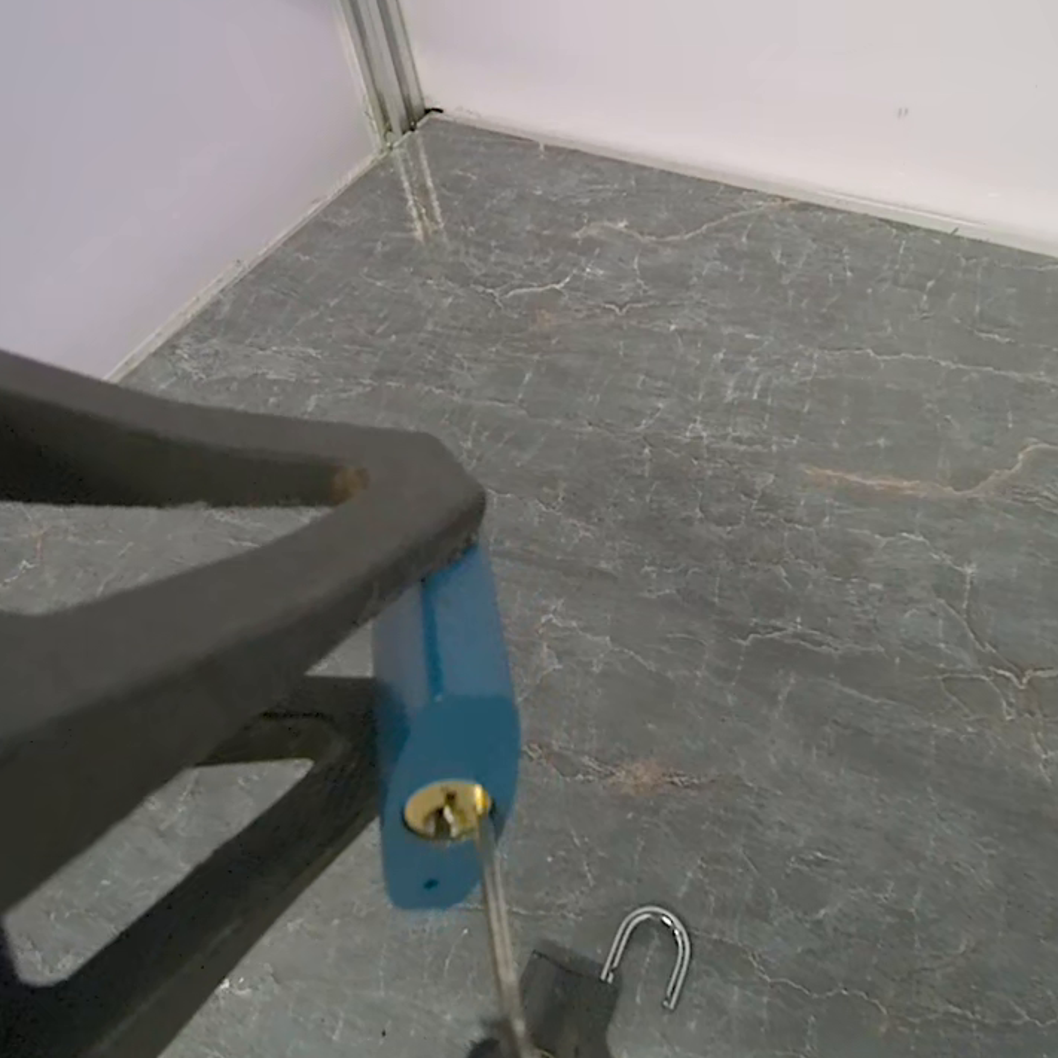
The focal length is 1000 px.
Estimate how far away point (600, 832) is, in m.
0.386
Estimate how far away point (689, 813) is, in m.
0.384
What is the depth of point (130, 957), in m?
0.114
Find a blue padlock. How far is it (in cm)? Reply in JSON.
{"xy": [447, 722], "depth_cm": 11.2}
